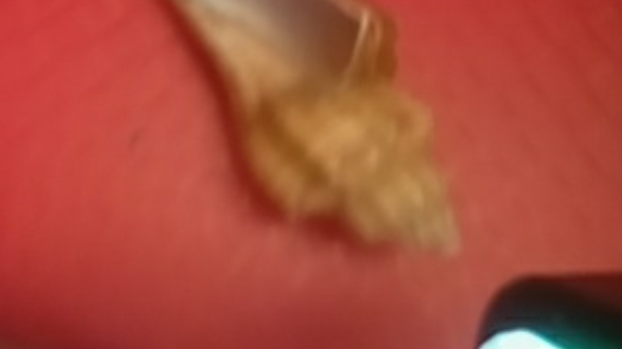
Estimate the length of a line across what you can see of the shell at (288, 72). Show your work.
Actual size ≈ 2.9 cm
Edge pixels: (228, 104), (387, 20)
Size in the image = √((387 - 228)² + (104 - 20)²) = 180 px
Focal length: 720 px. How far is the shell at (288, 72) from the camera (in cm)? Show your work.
Depth = focal length × actual size / size in the image = 720 × 2.9 / 180 = 11.6 cm
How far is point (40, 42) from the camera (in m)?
0.14
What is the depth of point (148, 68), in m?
0.14
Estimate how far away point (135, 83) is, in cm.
13.5
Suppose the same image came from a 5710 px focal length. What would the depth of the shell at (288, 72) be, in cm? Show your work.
Depth = focal length × actual size / size in the image = 5710 × 2.9 / 180 = 92.0 cm
